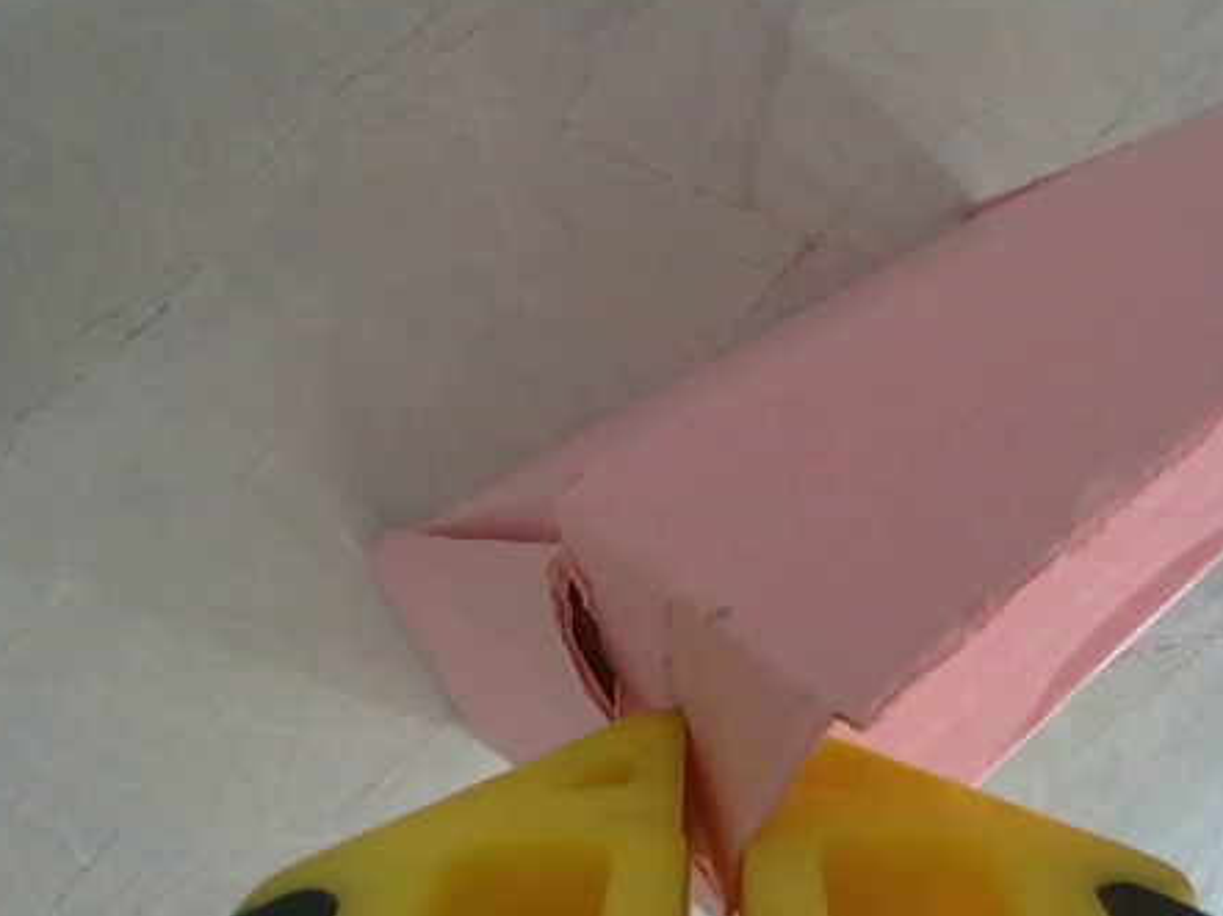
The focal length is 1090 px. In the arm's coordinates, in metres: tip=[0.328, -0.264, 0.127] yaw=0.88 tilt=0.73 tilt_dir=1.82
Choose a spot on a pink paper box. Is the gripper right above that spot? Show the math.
Pink paper box: at (897, 521)
Spot straight below the gripper: (439, 649)
Gap right in the image: about 0.005 m
Gap up in the image: about 0.022 m
Image right, in the arm's axes = (cos(yaw), sin(yaw)) = (cos(0.88), sin(0.88)) = (0.637, 0.771)
Image up, in the arm's axes = (-sin(yaw), cos(yaw)) = (-0.771, 0.637)
Move = gap right * image right + gap up * image up = 0.005 * (0.637, 0.771) + 0.022 * (-0.771, 0.637) = (-0.014, 0.018) m
Target = tip + move = (0.328, -0.264) + (-0.014, 0.018) = (0.314, -0.246) m
Length of the move = sqrt((-0.014)^2 + 0.018^2) = 0.023 m
Lined up (within 0.02 m)? 0.023 >= 0.02, so no
